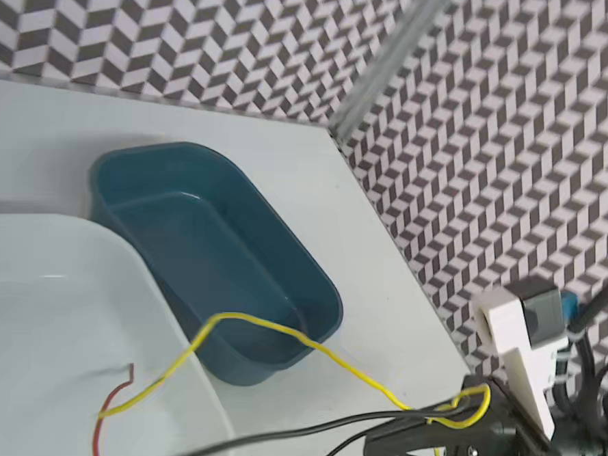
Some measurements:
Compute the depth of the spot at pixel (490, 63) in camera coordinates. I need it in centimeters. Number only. 73.9
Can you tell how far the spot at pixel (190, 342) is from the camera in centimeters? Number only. 45.1
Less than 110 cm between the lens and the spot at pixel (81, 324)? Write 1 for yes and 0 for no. 1
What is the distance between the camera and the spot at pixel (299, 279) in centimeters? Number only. 61.1
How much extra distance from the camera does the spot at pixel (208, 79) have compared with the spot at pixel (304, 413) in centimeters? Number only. 21.7
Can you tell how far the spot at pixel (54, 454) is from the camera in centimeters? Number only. 41.5
